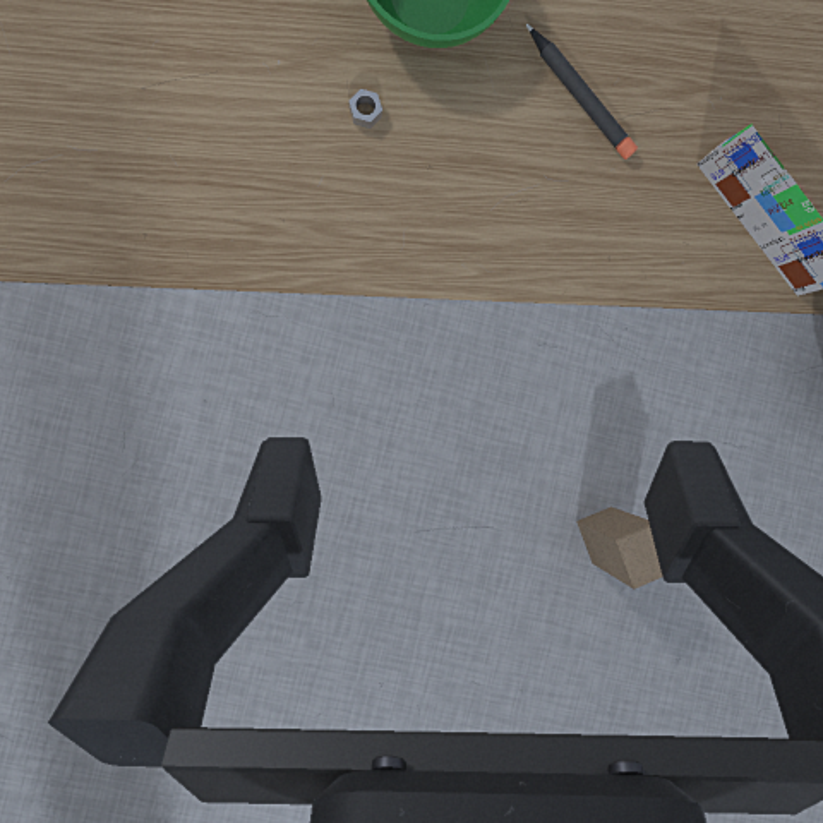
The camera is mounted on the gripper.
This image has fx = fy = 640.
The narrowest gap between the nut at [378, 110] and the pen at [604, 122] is 9.5 centimetres.
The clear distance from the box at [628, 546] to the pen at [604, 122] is 20.0 centimetres.
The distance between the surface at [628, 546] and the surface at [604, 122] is 23.4 centimetres.
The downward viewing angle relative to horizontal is 85 deg.
